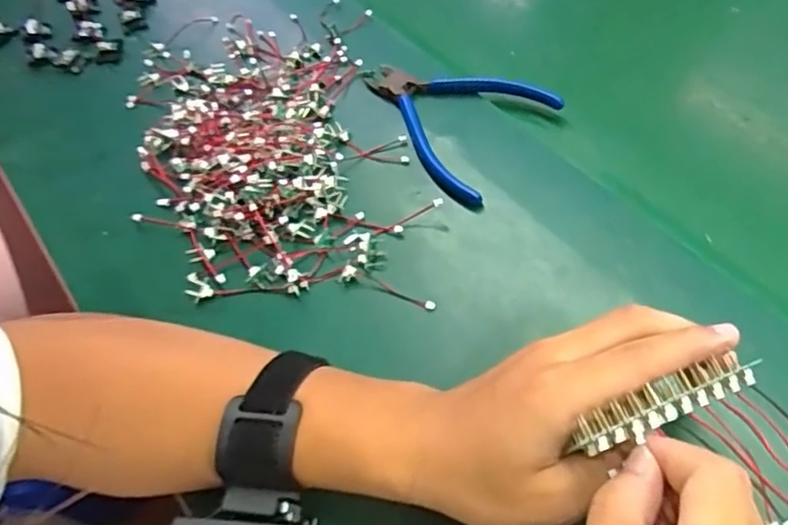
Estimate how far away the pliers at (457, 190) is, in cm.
45.6
